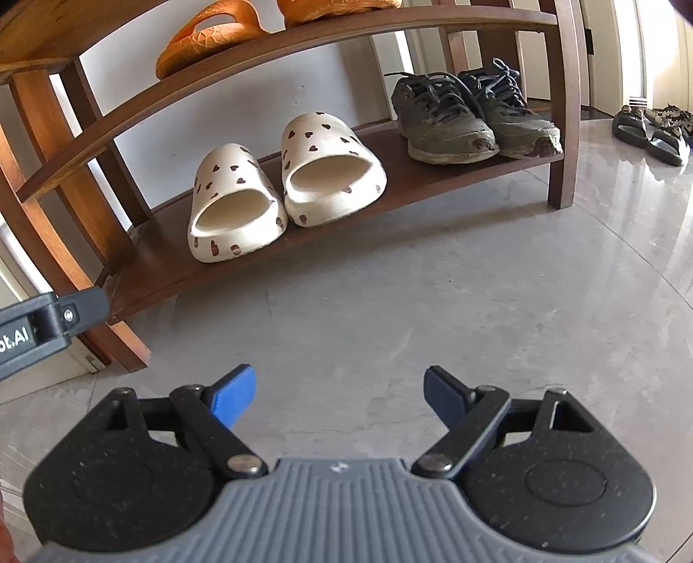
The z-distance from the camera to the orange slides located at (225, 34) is 8 in.
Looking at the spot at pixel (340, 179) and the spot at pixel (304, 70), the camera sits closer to the spot at pixel (340, 179).
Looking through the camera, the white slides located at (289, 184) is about 13 in away.
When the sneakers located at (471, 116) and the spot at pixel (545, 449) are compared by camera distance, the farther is the sneakers located at (471, 116).
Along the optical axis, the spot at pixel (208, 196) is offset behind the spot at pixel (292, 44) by 4 in.
